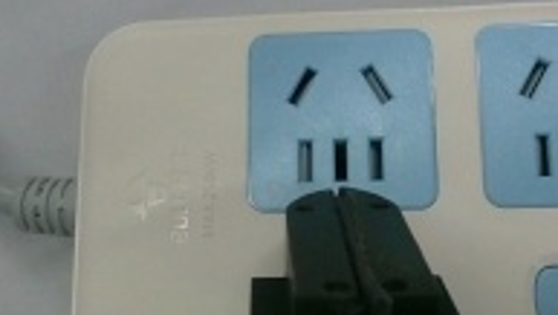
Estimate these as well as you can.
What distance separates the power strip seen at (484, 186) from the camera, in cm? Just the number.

10.9

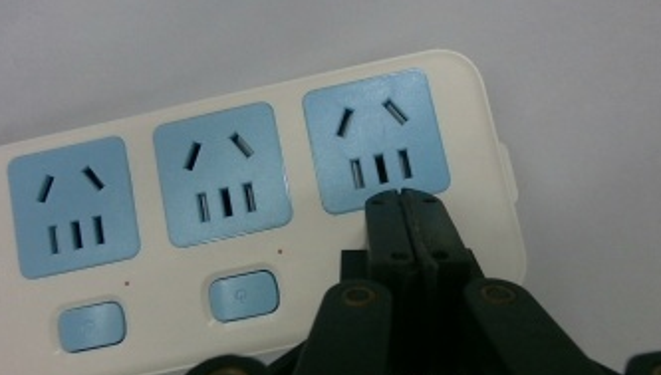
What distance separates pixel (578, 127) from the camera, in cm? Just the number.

13.6

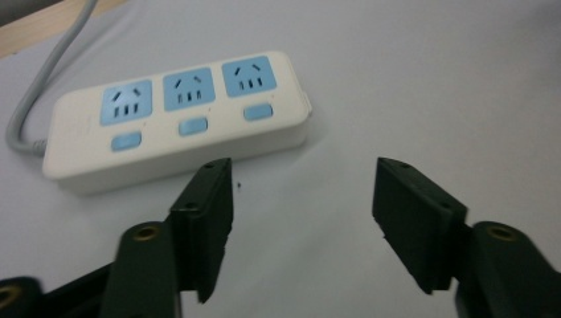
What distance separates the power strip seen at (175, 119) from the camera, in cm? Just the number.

18.2

